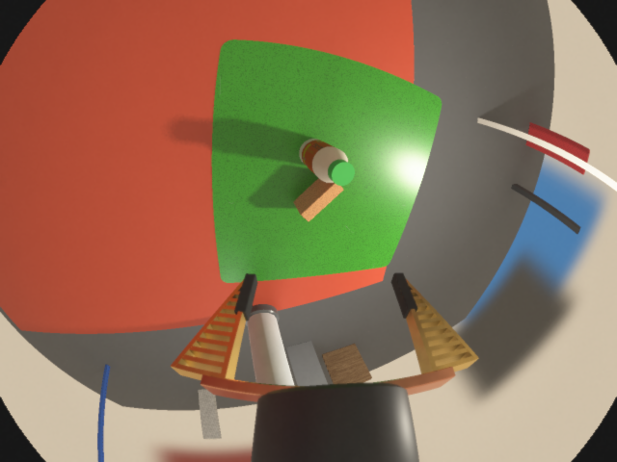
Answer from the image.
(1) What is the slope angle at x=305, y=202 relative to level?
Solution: 89 deg
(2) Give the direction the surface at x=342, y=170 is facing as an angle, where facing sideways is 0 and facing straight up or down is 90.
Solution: 90 deg
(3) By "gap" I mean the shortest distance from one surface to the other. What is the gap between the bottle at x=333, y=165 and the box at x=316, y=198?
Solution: 2 centimeters
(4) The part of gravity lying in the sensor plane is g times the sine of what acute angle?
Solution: 37 deg
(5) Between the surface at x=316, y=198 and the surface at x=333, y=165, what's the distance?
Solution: 9 centimeters
